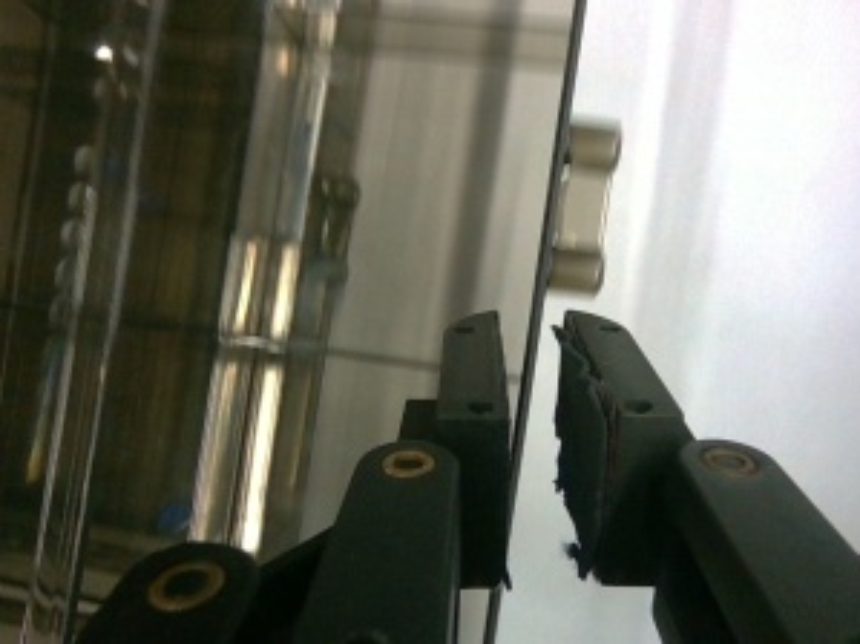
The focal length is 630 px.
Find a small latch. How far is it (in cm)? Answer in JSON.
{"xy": [591, 156], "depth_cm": 10.5}
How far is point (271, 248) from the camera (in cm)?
21.4
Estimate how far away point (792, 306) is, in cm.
19.8
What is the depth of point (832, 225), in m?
0.197
